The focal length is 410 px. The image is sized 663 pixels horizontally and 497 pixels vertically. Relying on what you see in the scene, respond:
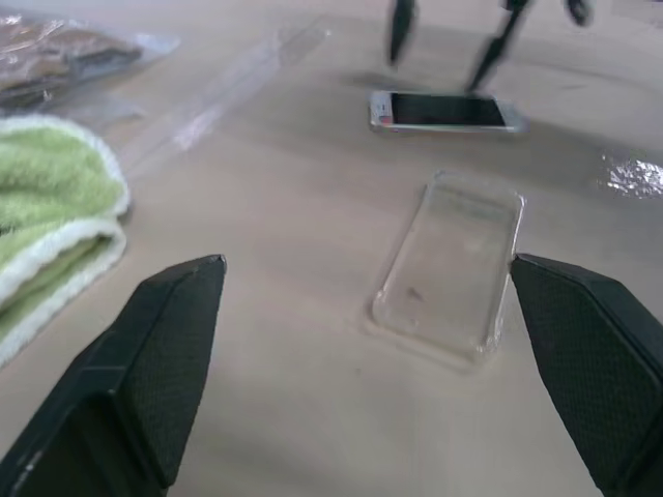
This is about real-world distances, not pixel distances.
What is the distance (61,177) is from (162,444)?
0.604ft

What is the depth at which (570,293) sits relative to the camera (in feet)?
0.248

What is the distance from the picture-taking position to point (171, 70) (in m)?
0.363

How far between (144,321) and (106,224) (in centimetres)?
16.3

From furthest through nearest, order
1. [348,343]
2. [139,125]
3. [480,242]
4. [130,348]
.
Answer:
[139,125] → [480,242] → [348,343] → [130,348]

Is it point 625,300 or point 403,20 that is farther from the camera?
point 403,20

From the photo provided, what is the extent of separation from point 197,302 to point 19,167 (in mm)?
165

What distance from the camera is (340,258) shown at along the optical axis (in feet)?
0.741

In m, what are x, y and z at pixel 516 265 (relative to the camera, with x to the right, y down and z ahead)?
(0.045, 0.004, 0.100)

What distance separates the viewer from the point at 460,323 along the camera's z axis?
0.647 feet

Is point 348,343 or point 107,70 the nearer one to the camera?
point 348,343

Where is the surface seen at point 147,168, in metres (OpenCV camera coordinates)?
(-0.125, -0.055, 0.274)

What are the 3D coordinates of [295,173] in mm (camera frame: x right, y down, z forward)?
(-25, -51, 277)

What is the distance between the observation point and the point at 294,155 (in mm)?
290

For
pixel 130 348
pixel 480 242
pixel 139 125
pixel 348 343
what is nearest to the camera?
pixel 130 348

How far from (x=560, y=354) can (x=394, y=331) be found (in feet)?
0.385

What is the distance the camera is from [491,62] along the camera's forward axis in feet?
1.081

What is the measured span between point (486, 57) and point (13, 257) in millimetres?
342

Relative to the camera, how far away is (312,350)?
185 mm

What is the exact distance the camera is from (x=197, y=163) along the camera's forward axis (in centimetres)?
28.1

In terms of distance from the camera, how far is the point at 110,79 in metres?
0.352

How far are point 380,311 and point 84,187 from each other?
16.3cm

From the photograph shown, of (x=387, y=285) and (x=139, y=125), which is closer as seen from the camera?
(x=387, y=285)
